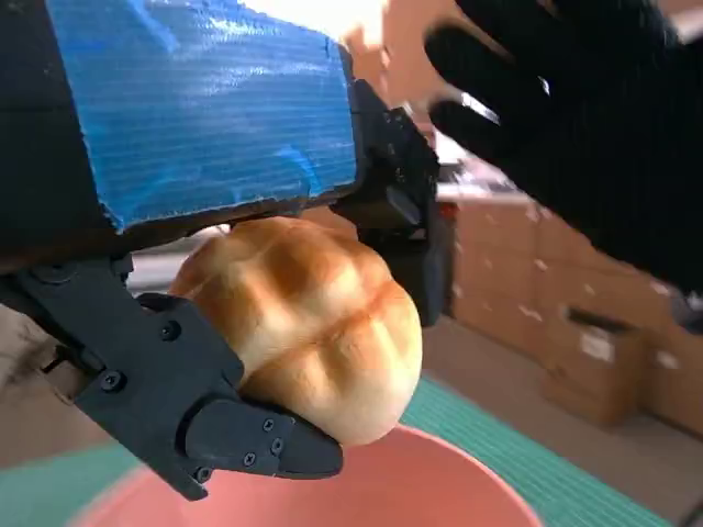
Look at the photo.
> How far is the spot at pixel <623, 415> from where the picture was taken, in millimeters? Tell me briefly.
From the lens, the spot at pixel <623, 415> is about 1710 millimeters away.
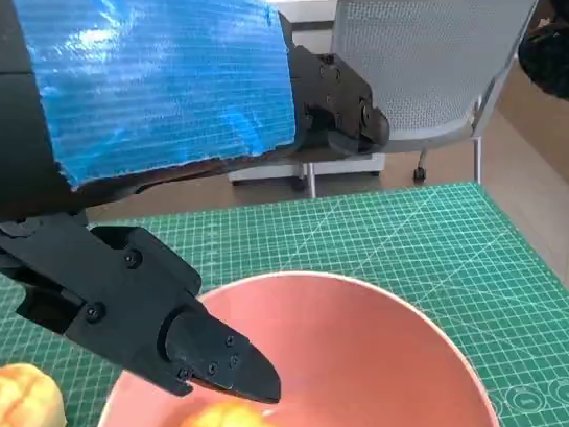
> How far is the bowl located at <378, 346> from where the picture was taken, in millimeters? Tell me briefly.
From the lens, the bowl located at <378, 346> is about 268 millimeters away.
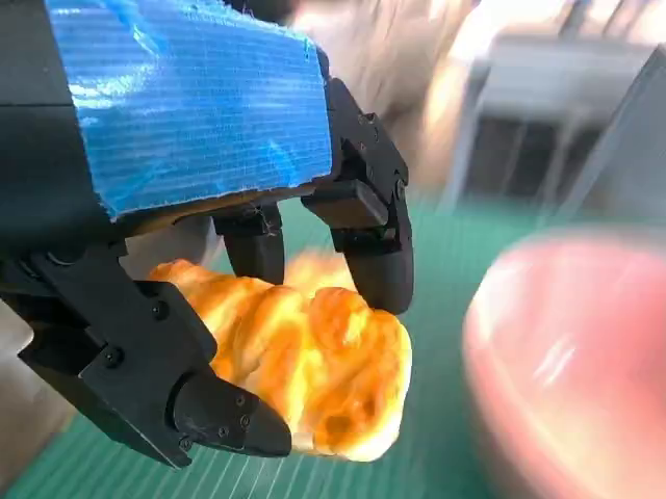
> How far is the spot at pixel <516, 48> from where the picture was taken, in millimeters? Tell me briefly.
From the lens, the spot at pixel <516, 48> is about 988 millimeters away.
